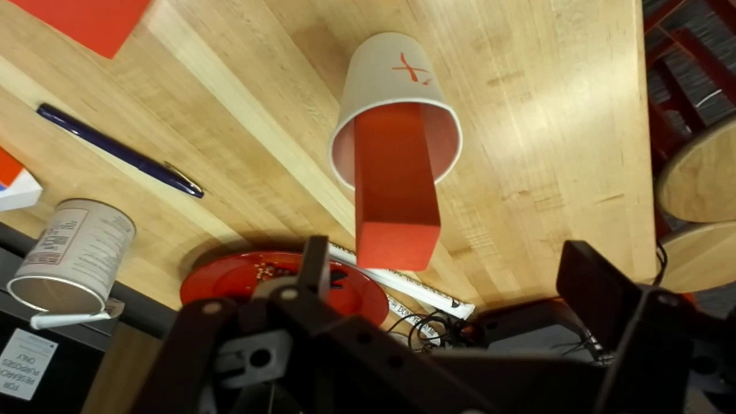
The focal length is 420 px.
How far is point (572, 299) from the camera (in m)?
0.151
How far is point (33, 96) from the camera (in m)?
0.321
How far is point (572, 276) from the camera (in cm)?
15.1
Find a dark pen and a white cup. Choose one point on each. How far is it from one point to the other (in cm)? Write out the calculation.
Dark pen: at (164, 173), depth ≈ 37.3 cm
White cup: at (62, 282), depth ≈ 38.8 cm
Gap in the image plane ≈ 14.2 cm
Depth gap = 38.8 − 37.3 = 1.5 cm
Straight-line distance = √(gap in the image plane² + depth gap²) = √(14.2² + 1.5²) = 14.3 cm
